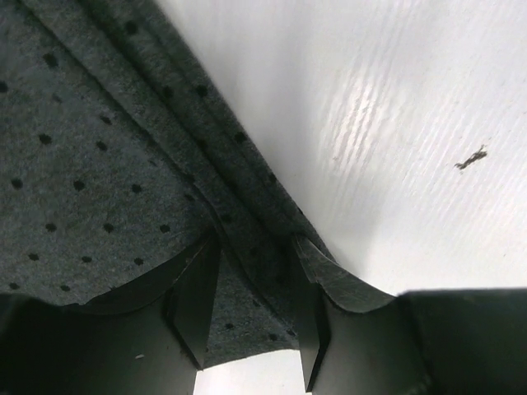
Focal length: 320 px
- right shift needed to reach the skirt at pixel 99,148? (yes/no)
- no
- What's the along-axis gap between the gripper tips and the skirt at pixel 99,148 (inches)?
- 0.6 in
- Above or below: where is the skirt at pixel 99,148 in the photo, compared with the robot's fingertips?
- above
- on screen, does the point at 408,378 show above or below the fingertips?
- below
